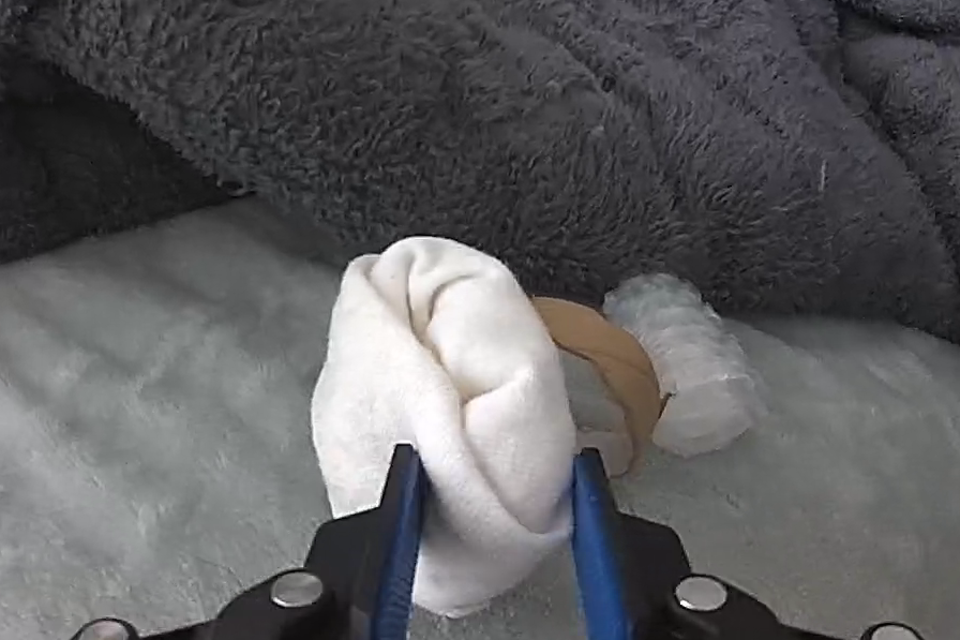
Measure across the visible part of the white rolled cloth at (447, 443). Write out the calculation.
True span: about 7.6 cm
Edges: (393, 243), (491, 601)
Apparent span = sqrt((491 - 393)^2 + (601 - 243)^2) = 371 px
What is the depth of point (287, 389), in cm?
16.9
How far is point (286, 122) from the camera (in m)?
0.153
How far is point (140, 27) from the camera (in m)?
0.130
